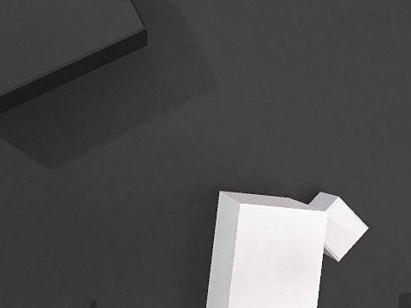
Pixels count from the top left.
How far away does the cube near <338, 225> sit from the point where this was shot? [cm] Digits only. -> 16.7
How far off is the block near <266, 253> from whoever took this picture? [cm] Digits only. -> 14.1
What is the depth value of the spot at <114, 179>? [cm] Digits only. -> 17.3
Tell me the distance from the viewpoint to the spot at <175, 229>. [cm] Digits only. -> 17.7
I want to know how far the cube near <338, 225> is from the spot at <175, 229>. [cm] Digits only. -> 7.5
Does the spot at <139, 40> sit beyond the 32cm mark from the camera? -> no
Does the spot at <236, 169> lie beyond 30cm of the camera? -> no
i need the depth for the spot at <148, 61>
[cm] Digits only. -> 17.4
